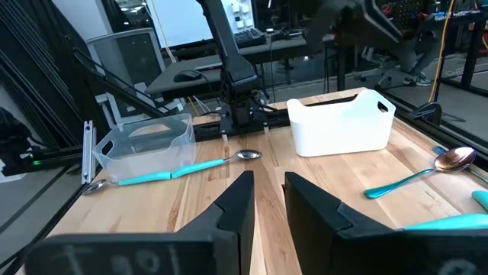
- To decrease the gap between the gold spoon at (453, 161) and the teal handle at (374, 193) by moving only the gold spoon at (453, 161), do I sweep it left or right in the image?
- Left.
- Someone facing the camera is told to glance toward the gold spoon at (453, 161). With 12 o'clock straight ahead, should they glance nearer 9 o'clock or 3 o'clock?
- 9 o'clock.
